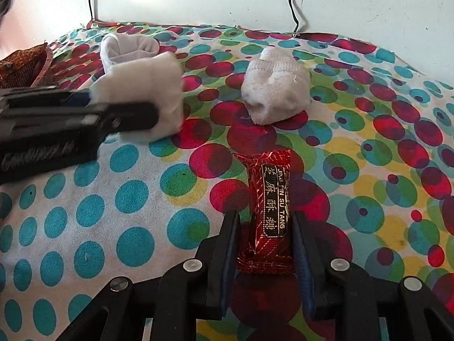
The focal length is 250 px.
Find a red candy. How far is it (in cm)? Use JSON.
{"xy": [267, 254], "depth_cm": 10.7}
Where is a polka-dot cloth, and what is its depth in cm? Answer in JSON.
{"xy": [409, 176], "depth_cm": 14.9}
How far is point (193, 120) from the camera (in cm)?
18.0
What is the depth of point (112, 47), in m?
0.18
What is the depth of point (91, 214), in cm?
12.8
